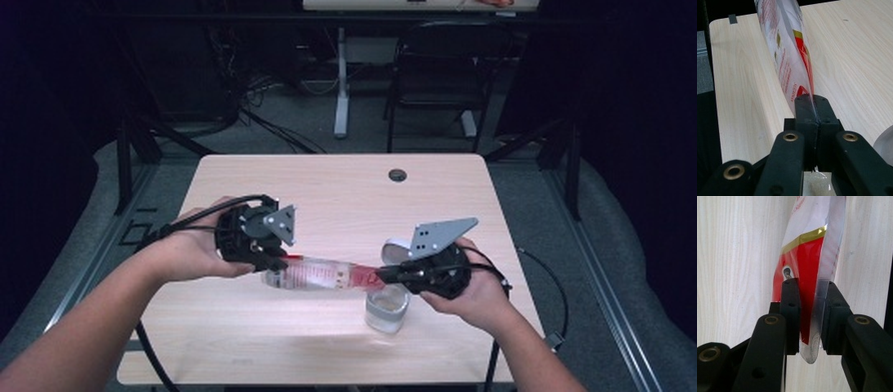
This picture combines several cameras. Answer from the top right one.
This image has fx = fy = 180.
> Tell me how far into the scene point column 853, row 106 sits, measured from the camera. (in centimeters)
34.8 cm
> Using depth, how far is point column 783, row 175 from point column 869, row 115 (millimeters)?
319 mm
